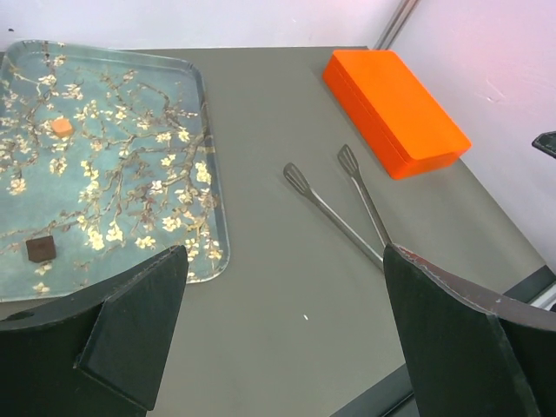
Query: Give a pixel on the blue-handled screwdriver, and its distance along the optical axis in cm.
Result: not in this picture
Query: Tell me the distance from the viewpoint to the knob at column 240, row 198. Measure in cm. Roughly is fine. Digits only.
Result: no knob in view
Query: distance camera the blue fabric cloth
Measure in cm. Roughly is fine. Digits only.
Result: not found
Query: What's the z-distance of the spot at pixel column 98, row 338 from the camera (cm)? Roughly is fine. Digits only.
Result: 8
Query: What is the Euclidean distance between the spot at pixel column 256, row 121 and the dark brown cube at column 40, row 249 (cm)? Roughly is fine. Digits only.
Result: 41
